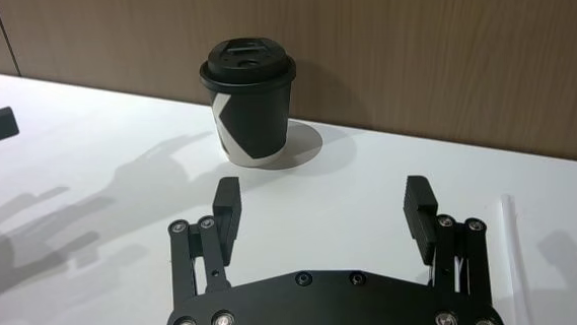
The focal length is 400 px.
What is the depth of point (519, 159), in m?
0.40
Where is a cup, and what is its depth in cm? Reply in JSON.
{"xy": [247, 74], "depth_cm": 33.8}
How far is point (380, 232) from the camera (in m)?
0.32
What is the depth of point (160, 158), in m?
0.41
